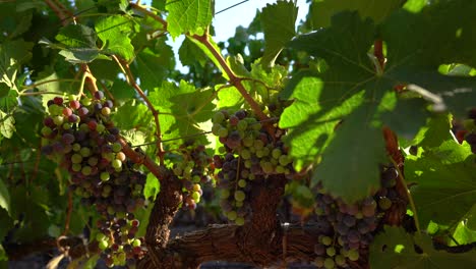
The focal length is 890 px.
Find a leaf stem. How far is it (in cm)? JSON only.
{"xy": [147, 103], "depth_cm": 120.0}
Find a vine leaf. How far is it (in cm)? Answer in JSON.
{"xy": [337, 106], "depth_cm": 85.7}
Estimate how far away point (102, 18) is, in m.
1.204
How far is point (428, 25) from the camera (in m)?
0.842
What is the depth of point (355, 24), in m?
0.861
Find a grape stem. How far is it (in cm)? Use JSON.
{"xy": [222, 64], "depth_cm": 108.7}
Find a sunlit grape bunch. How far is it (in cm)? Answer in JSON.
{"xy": [245, 159], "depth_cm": 102.3}
